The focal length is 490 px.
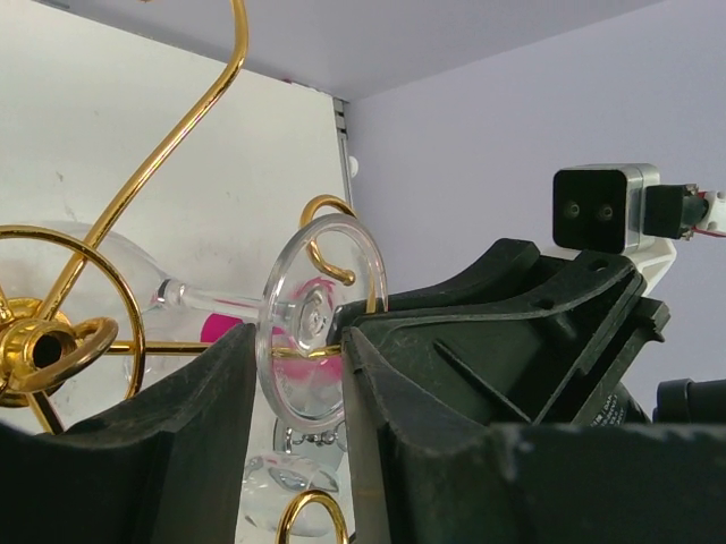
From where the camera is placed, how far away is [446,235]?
0.842 m

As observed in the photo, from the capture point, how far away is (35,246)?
15.42 inches

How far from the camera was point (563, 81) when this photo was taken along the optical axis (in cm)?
73.5

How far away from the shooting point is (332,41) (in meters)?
0.634

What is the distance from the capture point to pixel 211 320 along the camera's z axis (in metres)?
0.550

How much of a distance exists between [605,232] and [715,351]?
1.907 feet

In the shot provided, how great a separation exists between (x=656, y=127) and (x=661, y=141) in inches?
0.78

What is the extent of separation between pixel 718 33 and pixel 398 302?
0.687m

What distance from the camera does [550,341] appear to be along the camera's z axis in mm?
205

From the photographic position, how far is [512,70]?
0.766m

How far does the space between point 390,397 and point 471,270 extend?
15.8 centimetres

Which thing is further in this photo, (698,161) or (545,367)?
(698,161)

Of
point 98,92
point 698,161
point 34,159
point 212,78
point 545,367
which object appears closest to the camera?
point 545,367

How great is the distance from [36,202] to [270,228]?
1.007ft

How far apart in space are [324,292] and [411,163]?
72.9cm

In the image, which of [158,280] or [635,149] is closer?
[158,280]

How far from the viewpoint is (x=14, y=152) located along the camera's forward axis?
1.255ft

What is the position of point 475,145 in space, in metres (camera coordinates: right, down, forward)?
(0.177, -0.201, 0.803)

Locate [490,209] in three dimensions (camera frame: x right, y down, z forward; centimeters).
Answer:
(20.1, -10.0, 80.5)

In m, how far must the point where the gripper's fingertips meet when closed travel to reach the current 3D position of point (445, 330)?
0.060

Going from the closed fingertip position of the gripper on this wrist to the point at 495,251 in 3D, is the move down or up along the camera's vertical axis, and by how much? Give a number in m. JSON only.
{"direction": "up", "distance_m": 0.029}

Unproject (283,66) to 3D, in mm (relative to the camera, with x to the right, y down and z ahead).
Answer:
(-113, -290, 686)

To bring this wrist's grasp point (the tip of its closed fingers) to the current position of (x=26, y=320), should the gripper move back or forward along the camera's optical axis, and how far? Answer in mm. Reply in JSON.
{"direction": "back", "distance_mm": 48}

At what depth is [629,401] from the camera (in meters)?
0.239

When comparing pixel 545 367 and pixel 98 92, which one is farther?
pixel 98 92

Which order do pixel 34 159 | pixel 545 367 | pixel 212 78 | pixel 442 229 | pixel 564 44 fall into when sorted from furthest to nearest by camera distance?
pixel 442 229 > pixel 564 44 > pixel 212 78 > pixel 34 159 > pixel 545 367

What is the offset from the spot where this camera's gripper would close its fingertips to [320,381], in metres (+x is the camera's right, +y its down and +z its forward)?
(0.006, 0.017, 0.012)
